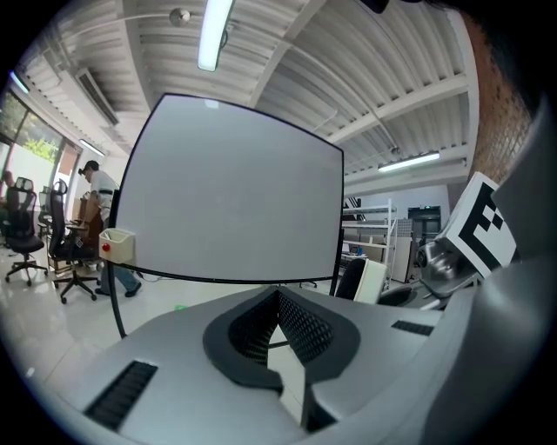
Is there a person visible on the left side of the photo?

Yes, a person is visible on the left side of the photo.

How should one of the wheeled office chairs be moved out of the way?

It should be pushed slowly and steadily by its backrest so that it rolls on its casters without tipping.

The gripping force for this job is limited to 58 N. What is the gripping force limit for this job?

The gripping force limit for this job is 58 N.

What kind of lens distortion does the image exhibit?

Wide-angle fisheye distortion

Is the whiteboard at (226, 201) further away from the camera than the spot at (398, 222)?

Nope

